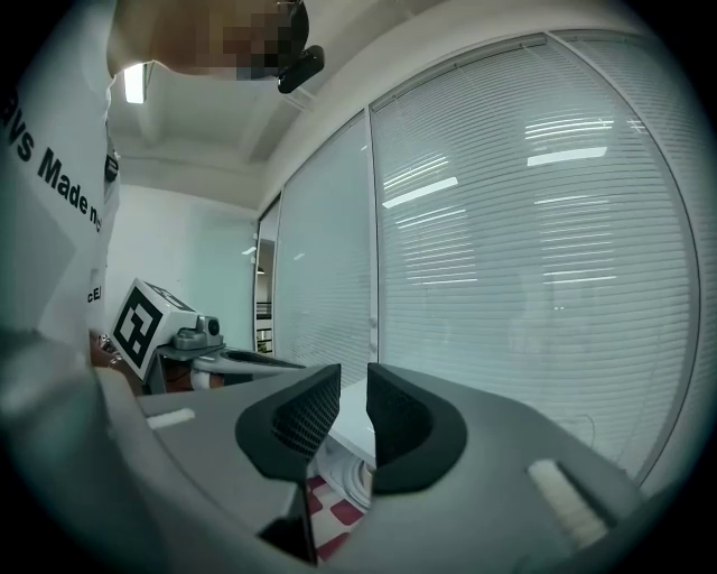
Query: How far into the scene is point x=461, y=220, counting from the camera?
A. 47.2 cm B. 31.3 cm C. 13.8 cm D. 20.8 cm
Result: A
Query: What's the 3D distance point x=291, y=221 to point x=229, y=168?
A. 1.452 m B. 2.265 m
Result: B
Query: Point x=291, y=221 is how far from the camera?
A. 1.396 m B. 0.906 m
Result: A
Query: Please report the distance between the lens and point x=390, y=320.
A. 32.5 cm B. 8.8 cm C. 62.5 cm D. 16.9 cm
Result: C
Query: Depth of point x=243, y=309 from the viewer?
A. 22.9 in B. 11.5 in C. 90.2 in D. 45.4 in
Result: C
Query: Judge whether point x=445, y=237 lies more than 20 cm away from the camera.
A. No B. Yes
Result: B
